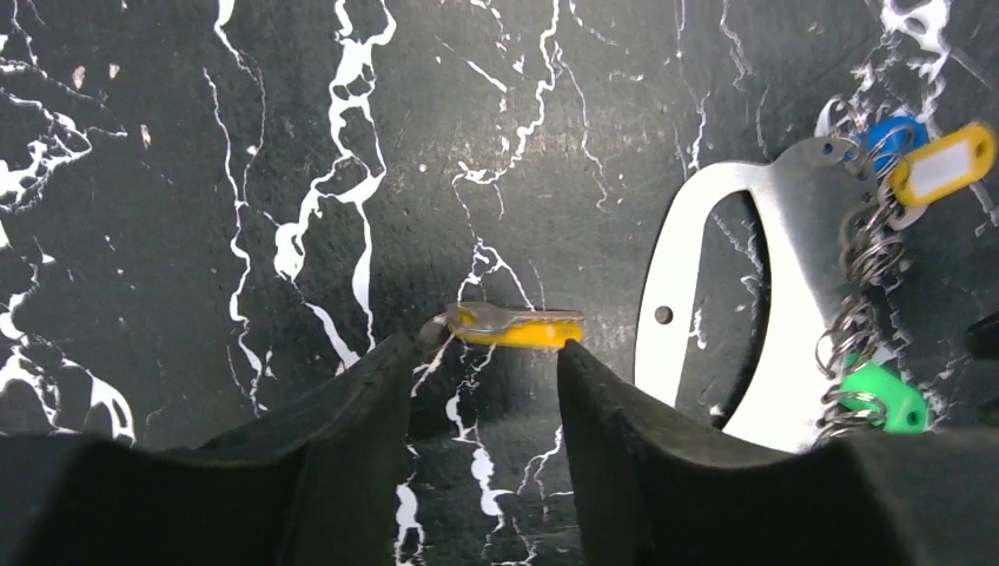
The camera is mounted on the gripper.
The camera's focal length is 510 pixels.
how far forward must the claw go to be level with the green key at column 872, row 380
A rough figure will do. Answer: Roughly 0.02 metres ahead of the tips.
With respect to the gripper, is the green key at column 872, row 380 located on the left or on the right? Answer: Right.
